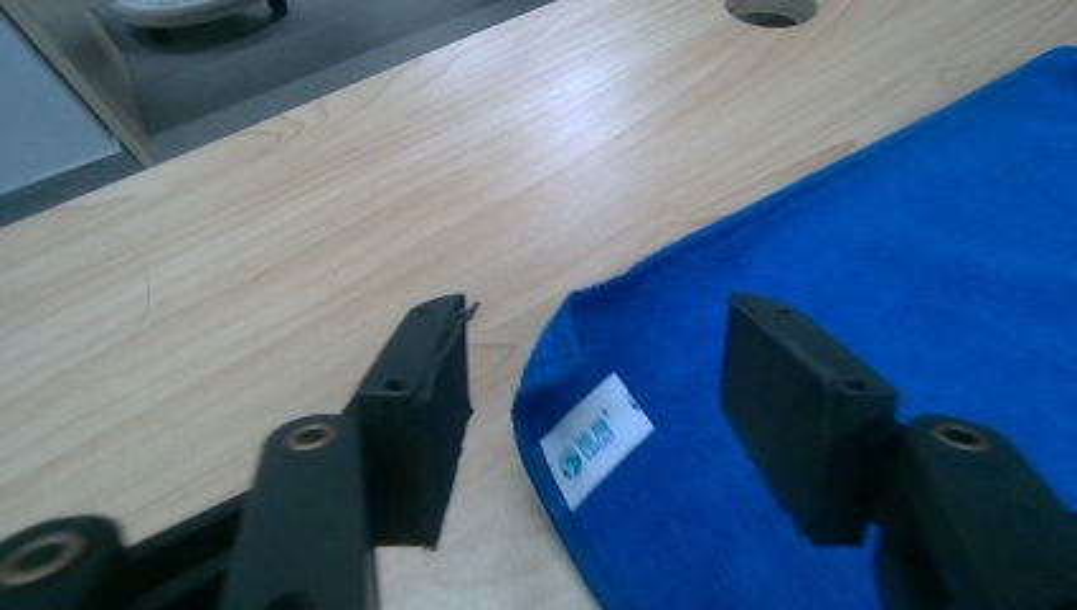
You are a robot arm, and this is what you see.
Input: Hey, how wide's the small white label near column 598, row 440?
Output: It's about 2 centimetres across.
Input: If I'm looking through this camera, how far away is the small white label near column 598, row 440?
Output: 16 centimetres, roughly.
